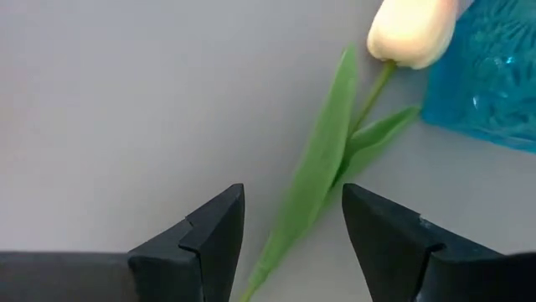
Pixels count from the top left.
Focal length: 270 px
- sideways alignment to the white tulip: 4cm right
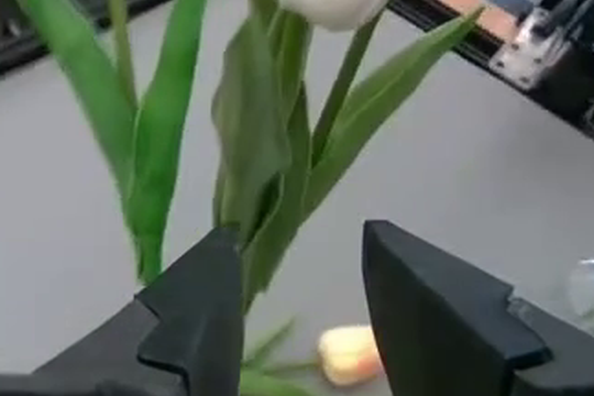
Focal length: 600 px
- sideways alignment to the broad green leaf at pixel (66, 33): 6cm left
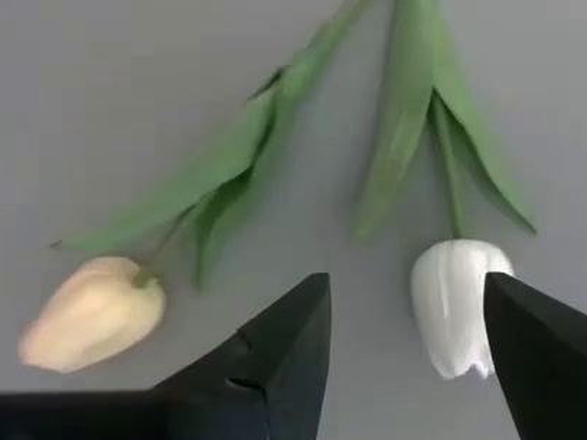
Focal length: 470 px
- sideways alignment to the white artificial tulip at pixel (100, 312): 9cm left
